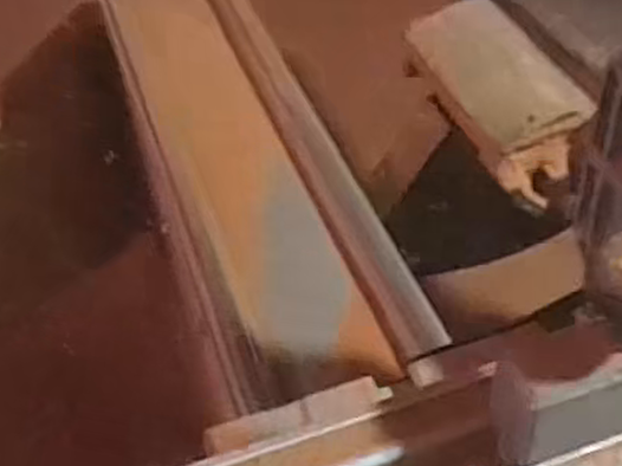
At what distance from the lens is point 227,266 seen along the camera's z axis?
693 mm

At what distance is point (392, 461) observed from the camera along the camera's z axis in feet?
1.314

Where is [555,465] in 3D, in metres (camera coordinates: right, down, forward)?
(0.106, 0.101, 0.384)

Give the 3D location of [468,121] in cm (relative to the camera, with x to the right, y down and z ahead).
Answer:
(13.0, -9.2, 72.2)

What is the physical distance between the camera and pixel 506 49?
2.413 feet

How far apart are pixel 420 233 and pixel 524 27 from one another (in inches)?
9.96

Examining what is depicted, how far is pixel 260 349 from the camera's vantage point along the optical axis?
61.9cm

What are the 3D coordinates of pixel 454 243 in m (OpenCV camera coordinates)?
(0.153, 0.010, 0.936)

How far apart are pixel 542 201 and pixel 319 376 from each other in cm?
23.0

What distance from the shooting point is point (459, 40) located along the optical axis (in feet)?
2.494

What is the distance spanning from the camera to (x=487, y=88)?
71.5 centimetres

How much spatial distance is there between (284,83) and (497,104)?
231 millimetres

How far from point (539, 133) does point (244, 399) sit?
0.307 m

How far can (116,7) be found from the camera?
102.8 cm

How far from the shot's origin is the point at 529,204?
2.296 ft

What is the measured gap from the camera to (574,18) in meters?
0.756

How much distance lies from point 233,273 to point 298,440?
310 millimetres
